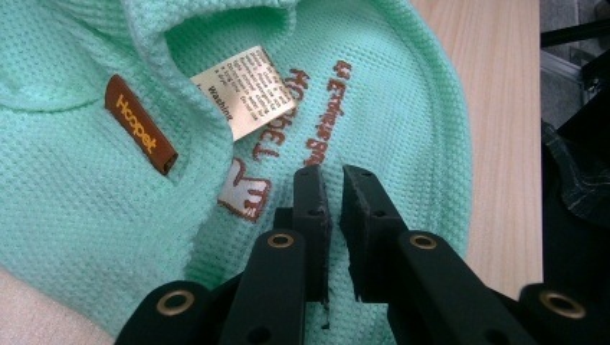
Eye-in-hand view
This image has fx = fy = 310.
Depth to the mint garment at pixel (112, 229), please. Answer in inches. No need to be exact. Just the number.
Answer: 3
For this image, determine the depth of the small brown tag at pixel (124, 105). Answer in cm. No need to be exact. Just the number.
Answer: 9
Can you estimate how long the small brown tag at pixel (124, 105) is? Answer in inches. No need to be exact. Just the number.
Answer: 1
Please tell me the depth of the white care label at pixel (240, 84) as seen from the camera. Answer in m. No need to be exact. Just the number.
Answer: 0.10
